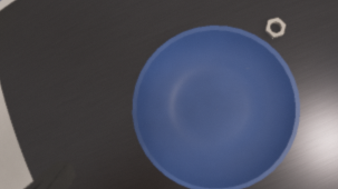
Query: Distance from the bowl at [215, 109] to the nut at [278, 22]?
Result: They're about 8 cm apart.
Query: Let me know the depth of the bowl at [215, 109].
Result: Estimated at 21 cm.
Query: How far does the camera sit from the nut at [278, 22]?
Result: It's 20 cm away.
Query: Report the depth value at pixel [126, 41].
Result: About 23 cm from the camera.
